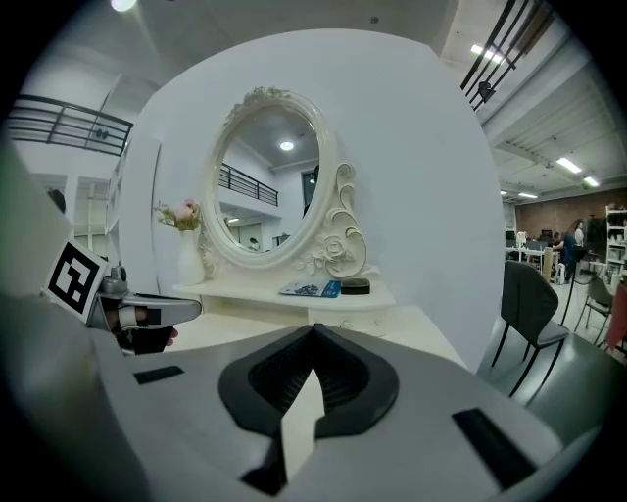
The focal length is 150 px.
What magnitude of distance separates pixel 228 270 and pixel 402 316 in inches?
22.59

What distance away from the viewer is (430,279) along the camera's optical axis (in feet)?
1.238

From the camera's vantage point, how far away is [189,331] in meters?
0.300

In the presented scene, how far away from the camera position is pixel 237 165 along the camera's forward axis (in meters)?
0.505

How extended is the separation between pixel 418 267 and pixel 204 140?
1.039 m

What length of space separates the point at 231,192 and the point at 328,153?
39.9 cm

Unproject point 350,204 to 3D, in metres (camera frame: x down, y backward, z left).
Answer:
(-0.125, -0.379, -0.095)

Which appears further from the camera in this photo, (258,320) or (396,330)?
(258,320)

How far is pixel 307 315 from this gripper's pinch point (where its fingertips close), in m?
0.327

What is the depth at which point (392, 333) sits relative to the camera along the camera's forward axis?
10.96 inches

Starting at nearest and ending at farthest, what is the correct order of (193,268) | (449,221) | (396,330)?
1. (396,330)
2. (449,221)
3. (193,268)

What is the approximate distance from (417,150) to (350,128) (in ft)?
0.739

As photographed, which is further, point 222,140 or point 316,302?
point 222,140

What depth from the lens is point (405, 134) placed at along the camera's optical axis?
0.357 m

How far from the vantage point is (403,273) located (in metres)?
0.395

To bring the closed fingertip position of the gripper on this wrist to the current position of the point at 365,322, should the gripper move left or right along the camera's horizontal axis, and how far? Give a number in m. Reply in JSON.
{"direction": "right", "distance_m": 0.109}

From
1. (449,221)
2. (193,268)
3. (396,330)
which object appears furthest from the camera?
(193,268)

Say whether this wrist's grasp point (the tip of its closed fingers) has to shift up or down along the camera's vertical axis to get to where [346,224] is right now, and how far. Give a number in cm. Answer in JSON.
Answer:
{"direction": "up", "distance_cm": 12.4}

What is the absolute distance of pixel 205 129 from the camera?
521mm

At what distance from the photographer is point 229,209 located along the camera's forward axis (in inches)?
20.60

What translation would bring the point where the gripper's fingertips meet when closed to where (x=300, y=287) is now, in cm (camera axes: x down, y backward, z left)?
(3.9, -25.9, 2.9)

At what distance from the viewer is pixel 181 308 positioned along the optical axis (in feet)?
0.464

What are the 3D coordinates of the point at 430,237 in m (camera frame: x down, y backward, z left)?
(-0.040, -0.371, -0.341)

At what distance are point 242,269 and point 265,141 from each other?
475 millimetres

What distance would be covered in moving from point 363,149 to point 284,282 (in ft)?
1.562

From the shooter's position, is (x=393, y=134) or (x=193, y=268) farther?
(x=193, y=268)

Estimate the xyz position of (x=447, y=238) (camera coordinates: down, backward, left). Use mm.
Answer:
(-38, -359, -399)
